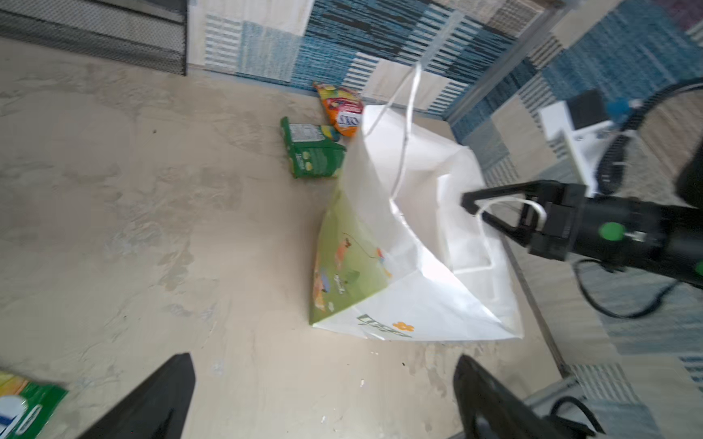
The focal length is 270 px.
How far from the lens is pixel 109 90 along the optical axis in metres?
0.435

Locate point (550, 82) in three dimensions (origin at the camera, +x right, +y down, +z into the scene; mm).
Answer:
(488, -318, 726)

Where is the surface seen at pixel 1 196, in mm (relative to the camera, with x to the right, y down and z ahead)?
(-467, -28, 309)

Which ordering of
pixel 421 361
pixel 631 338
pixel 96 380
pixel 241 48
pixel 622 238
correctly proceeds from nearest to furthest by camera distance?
pixel 622 238
pixel 96 380
pixel 421 361
pixel 241 48
pixel 631 338

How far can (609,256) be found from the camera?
0.269m

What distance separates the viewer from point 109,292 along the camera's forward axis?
1.080 ft

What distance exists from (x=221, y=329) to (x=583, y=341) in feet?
2.584

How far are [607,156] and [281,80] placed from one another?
2.055ft

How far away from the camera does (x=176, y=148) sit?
0.452 m

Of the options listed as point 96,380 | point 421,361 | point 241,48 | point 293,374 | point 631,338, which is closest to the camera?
point 96,380

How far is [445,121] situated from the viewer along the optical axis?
37.00 inches

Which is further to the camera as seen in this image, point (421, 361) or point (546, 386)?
point (546, 386)

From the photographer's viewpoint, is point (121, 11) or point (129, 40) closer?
point (121, 11)

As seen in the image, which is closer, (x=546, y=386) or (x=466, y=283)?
(x=466, y=283)

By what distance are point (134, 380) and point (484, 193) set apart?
0.468 meters

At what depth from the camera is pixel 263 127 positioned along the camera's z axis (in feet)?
1.845

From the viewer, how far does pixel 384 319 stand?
333mm

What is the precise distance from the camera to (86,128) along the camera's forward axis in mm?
393

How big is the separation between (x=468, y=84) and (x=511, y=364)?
2.351ft

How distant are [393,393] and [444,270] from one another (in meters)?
0.308

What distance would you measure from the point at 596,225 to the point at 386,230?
0.604 feet

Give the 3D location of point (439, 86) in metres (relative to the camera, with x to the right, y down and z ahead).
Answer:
(0.259, -0.373, 0.839)

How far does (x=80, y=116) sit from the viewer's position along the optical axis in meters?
0.395
